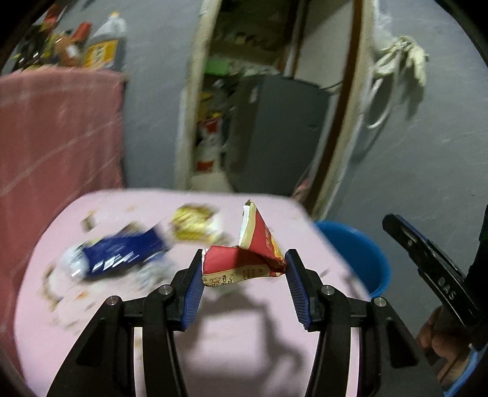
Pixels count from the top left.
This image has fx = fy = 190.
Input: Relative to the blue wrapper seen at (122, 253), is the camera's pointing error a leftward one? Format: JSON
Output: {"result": "no"}
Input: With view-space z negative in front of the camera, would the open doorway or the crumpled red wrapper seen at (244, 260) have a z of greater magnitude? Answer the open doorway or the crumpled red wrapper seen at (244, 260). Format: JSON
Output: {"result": "the open doorway"}
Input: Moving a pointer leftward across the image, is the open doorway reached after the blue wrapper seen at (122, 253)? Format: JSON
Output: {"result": "no"}
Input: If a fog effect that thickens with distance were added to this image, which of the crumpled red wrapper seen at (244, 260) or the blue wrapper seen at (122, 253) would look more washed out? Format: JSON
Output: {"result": "the blue wrapper"}
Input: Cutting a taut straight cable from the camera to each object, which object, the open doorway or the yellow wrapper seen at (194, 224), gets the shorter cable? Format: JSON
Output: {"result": "the yellow wrapper"}
